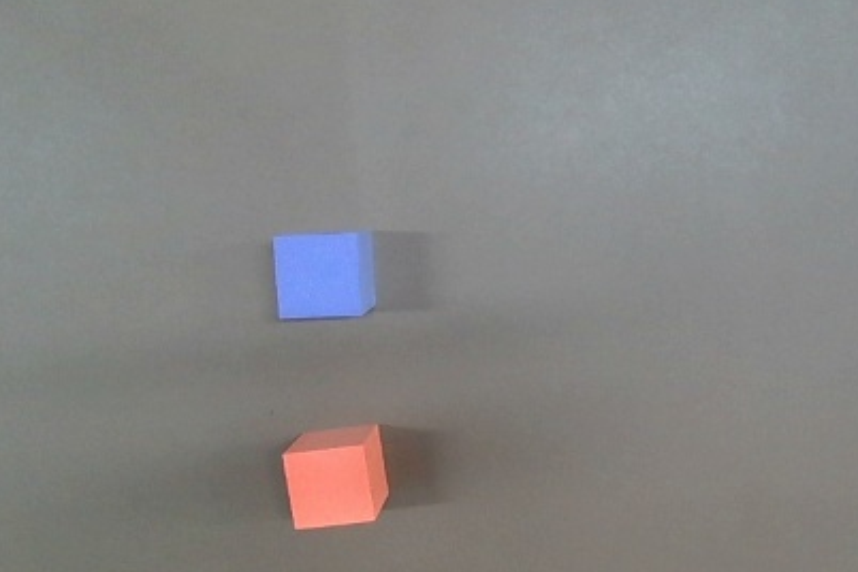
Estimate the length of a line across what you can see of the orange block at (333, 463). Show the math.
True size ≈ 7.3 cm
Endpoints: (329, 429), (341, 522)
Apparent size = √((341 - 329)² + (522 - 429)²) = 94 px
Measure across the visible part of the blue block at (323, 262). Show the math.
True size ≈ 6.0 cm
Endpoints: (322, 233), (326, 316)
Apparent size = √((326 - 322)² + (316 - 233)²) = 83 px
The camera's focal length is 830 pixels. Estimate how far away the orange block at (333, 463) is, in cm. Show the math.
Depth = focal length × true size / apparent size = 830 × 7.3 / 94 = 64.5 cm
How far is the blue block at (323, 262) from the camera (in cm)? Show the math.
Depth = focal length × true size / apparent size = 830 × 6.0 / 83 = 60.0 cm
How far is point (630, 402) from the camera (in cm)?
67.2
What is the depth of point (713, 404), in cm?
67.2
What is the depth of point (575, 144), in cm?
64.0
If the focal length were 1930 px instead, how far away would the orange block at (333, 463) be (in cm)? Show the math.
Depth = focal length × true size / apparent size = 1930 × 7.3 / 94 = 149.9 cm
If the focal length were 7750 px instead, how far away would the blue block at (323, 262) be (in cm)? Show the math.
Depth = focal length × true size / apparent size = 7750 × 6.0 / 83 = 560.2 cm
